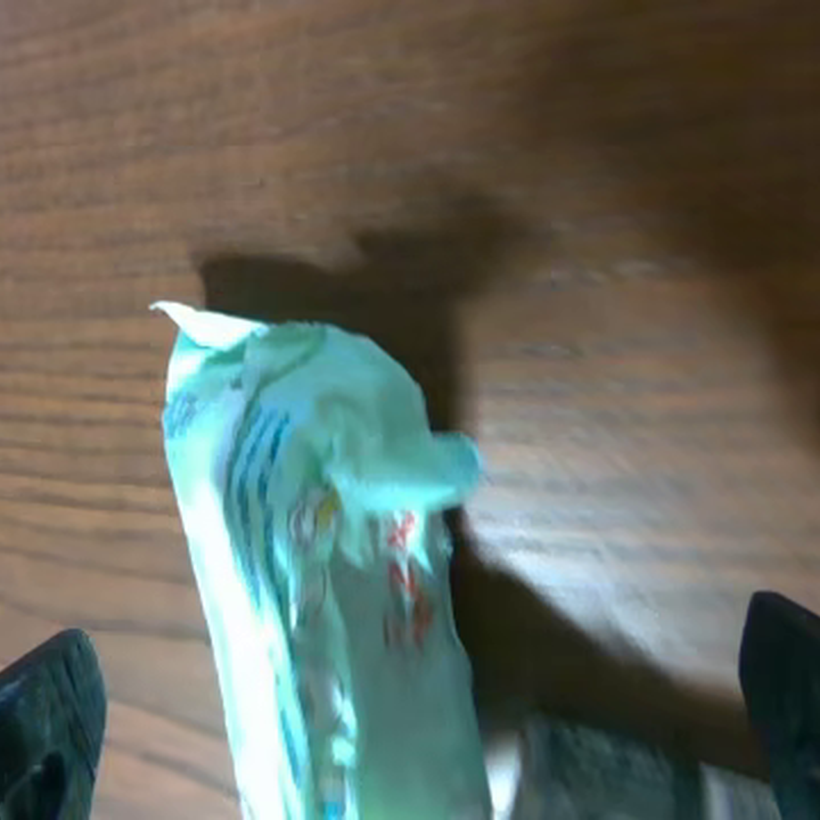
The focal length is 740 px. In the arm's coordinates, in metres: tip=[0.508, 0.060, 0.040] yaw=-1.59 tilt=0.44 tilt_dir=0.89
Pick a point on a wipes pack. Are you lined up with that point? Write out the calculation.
Wipes pack: at (317, 474)
Spot straight below the gripper: (489, 552)
Error right in the picture ≈ -0.018 m
Error up in the picture ≈ 0.022 m
Picture right, in the arm's axes = (cos(yaw), sin(yaw)) = (cos(-1.59), sin(-1.59)) = (-0.019, -1.000)
Picture up, in the arm's axes = (-sin(yaw), cos(yaw)) = (1.000, -0.019)
Move = error right * picture right + error up * picture up = -0.018 * (-0.019, -1.000) + 0.022 * (1.000, -0.019) = (0.022, 0.018) m
New position = tip + move = (0.508, 0.060) + (0.022, 0.018) = (0.530, 0.078) m
Distance to move = sqrt(0.022^2 + 0.018^2) = 0.028 m
Lined up (within 0.02 m)? 0.028 >= 0.02, so no
